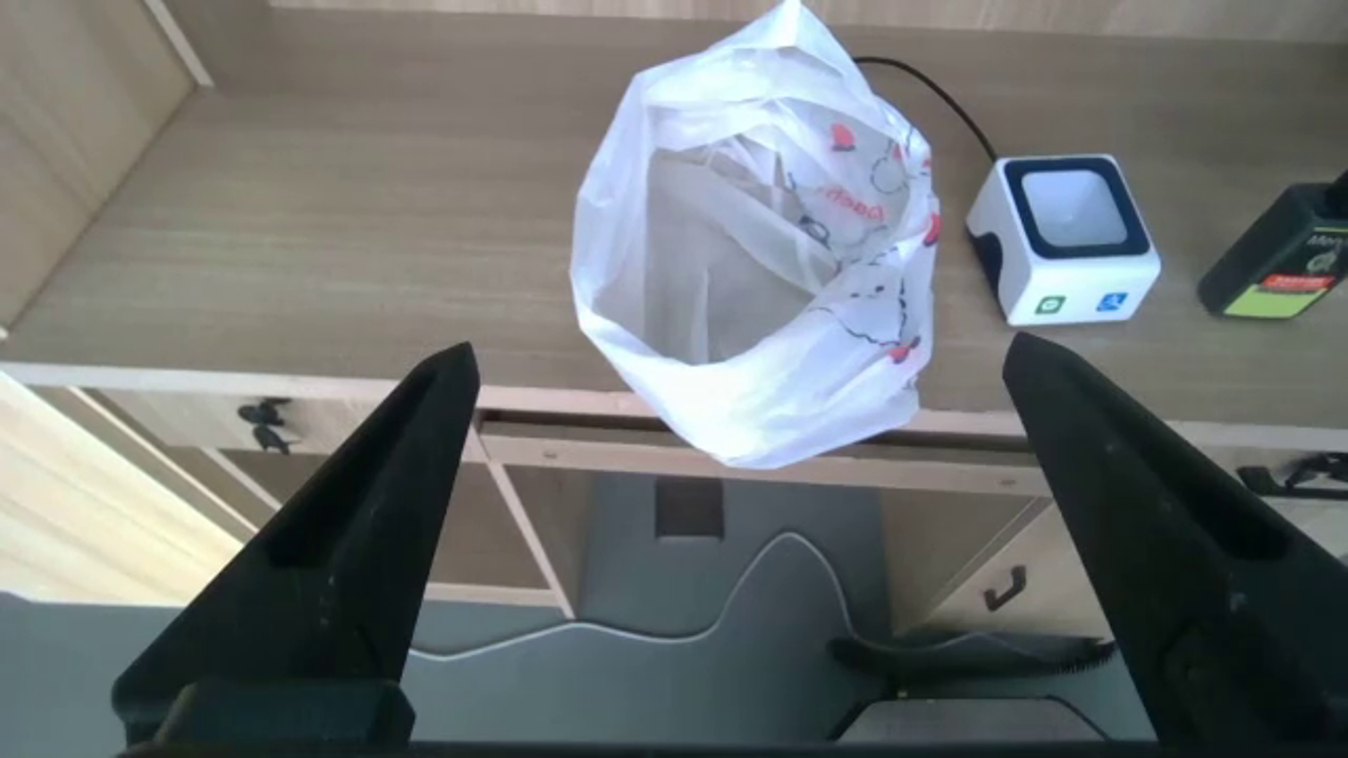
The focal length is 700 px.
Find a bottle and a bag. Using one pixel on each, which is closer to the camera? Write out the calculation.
Bottle: pixel (1285, 264), depth ≈ 46.8 cm
Bag: pixel (761, 217), depth ≈ 54.4 cm
Compare the depths: 46.8 < 54.4
Closer to the camera: bottle
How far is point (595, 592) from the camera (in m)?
1.098
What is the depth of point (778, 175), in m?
0.579
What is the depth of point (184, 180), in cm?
58.2
